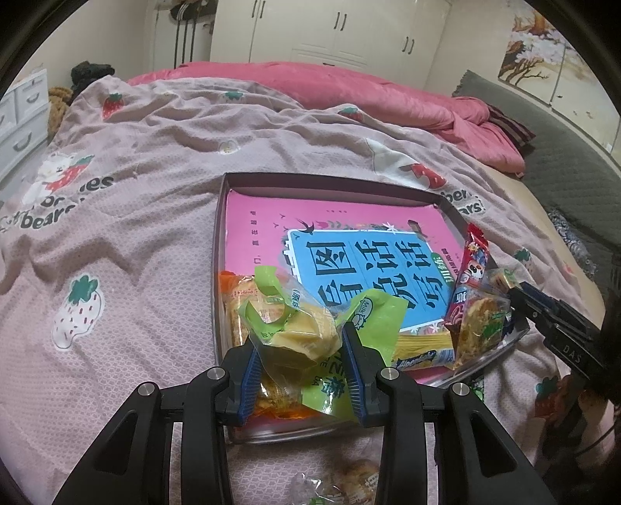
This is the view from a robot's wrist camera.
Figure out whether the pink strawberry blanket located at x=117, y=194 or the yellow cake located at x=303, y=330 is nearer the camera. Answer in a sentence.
Comparing the yellow cake located at x=303, y=330 with the pink strawberry blanket located at x=117, y=194, the nearer to the camera is the yellow cake.
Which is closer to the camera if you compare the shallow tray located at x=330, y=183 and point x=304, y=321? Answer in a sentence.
Depth-wise, of the shallow tray located at x=330, y=183 and point x=304, y=321, the nearer is point x=304, y=321.
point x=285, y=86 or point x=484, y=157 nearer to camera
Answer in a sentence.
Of point x=484, y=157 and point x=285, y=86, the one nearer the lens is point x=285, y=86.
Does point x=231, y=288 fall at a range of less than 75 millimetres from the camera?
no
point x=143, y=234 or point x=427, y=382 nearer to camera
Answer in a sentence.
Weighing point x=143, y=234 against point x=427, y=382 for camera distance, the nearer is point x=427, y=382.
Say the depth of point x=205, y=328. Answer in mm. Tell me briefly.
The depth of point x=205, y=328 is 147 millimetres.
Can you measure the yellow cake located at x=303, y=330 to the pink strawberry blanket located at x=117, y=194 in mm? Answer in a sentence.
The segment joining the yellow cake located at x=303, y=330 and the pink strawberry blanket located at x=117, y=194 has a length of 242 millimetres.
